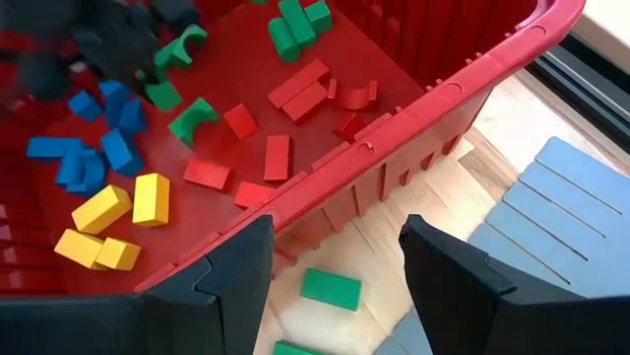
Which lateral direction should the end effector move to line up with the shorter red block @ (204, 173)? Left
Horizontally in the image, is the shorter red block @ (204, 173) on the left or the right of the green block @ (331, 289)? Left
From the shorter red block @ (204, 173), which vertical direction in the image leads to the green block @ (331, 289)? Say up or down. Down
